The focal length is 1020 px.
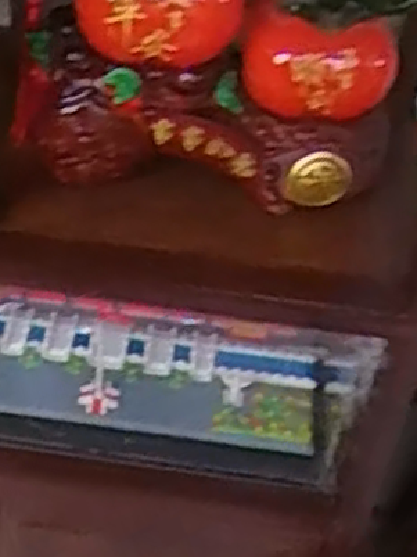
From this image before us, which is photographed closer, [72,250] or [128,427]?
[72,250]

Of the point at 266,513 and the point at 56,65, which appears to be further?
the point at 266,513

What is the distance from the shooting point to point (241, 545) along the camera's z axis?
35.60 inches

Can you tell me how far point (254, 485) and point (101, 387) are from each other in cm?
15.4

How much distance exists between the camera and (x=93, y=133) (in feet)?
2.249

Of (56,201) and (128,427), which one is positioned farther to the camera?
(128,427)

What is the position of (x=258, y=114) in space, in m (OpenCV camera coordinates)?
(0.033, -0.111, 0.699)

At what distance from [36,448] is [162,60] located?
0.367 metres

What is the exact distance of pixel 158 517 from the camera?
2.864ft

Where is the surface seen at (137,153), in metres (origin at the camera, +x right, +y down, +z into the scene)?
(-0.049, -0.086, 0.704)

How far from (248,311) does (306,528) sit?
0.265 metres

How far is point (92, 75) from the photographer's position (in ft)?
2.198

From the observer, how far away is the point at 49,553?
906 millimetres

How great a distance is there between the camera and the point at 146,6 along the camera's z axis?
2.031ft

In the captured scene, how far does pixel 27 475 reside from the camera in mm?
857

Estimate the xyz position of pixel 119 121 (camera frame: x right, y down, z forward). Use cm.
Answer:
(-5.9, -10.5, 68.1)

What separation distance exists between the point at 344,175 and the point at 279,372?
26.4 cm

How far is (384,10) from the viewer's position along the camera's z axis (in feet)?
2.213

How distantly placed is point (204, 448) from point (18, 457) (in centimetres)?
15.7

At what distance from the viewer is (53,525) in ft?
2.878

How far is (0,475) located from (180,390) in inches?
6.73
